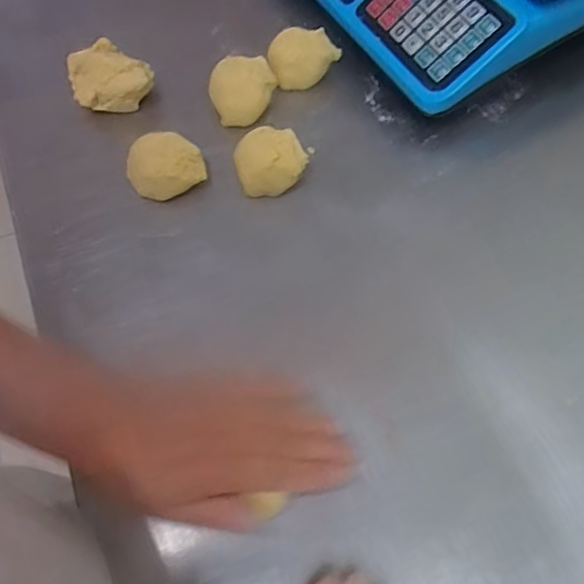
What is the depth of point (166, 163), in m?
0.479
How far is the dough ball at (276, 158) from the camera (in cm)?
49.9
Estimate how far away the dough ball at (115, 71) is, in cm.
54.3
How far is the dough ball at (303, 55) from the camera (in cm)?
55.7
